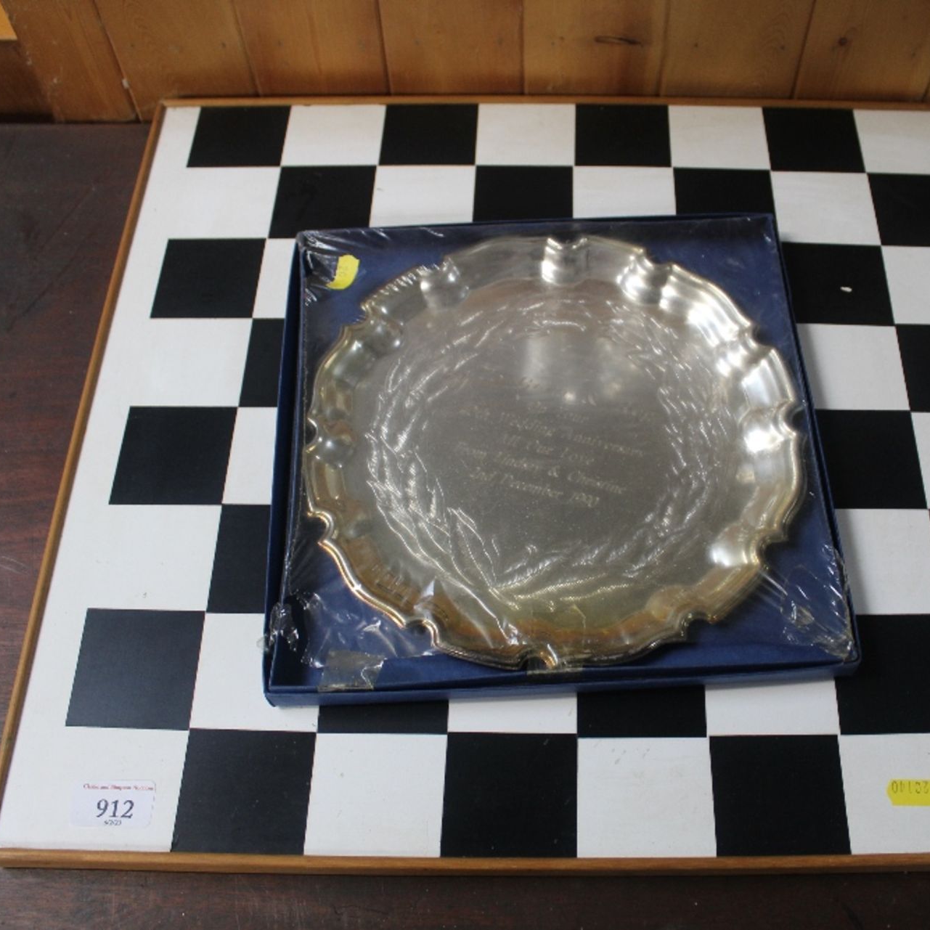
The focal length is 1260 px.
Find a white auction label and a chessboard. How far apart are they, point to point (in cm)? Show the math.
White auction label: at (112, 804), depth ≈ 58.1 cm
Chessboard: at (592, 769), depth ≈ 59.0 cm
Gap across the image ≈ 22.1 cm
Depth gap = 59.0 - 58.1 = 0.9 cm
Distance = √(gap across the image² + depth gap²) = √(22.1² + 0.9²) = 22.1 cm
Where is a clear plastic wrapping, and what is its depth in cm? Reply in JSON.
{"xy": [548, 459], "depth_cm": 64.6}
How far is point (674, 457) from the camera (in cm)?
64.6
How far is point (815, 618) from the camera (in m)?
0.604
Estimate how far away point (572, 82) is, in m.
0.800
